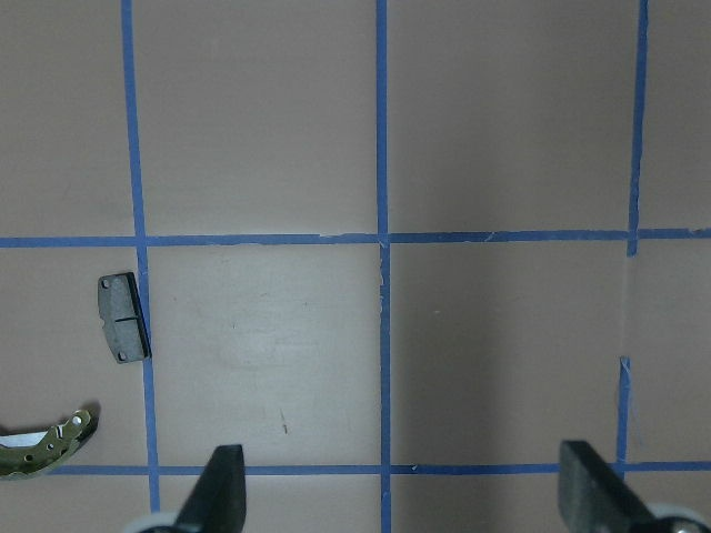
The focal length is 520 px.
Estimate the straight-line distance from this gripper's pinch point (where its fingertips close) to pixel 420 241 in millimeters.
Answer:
358

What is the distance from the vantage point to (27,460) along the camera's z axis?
1.672ft

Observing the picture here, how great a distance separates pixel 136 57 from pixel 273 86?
13.3 centimetres

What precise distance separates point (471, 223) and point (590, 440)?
25.5 centimetres

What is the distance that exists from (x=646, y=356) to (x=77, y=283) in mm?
574

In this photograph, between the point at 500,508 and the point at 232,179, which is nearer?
the point at 232,179

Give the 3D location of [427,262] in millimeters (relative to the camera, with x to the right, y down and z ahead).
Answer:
(68, -6, 507)

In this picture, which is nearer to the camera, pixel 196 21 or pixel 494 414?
pixel 196 21

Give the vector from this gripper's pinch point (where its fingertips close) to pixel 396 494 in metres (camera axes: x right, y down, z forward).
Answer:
(0.027, 0.178, 0.375)

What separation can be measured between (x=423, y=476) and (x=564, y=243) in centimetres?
27.6

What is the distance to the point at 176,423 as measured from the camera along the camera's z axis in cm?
53.0

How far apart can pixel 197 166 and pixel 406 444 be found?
0.348 meters

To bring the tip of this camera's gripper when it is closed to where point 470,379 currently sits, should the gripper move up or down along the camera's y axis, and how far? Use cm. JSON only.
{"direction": "down", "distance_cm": 5.4}

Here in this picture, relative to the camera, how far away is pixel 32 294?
516 millimetres

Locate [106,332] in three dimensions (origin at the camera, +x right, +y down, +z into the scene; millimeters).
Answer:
(-250, 64, 511)

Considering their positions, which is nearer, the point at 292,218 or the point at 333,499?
the point at 292,218

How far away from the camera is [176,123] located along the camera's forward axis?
494 millimetres

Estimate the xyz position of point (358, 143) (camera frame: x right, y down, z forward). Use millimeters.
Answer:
(0, -120, 494)

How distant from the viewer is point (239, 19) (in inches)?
18.99

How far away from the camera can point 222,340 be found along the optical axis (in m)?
0.519

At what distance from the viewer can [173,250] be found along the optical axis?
50.9cm

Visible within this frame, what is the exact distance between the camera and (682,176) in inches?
19.45

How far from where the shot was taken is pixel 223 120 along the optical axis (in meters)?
0.494

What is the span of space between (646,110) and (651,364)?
249 millimetres

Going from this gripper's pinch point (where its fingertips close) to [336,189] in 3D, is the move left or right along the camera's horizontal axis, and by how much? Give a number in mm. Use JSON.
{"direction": "left", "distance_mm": 34}
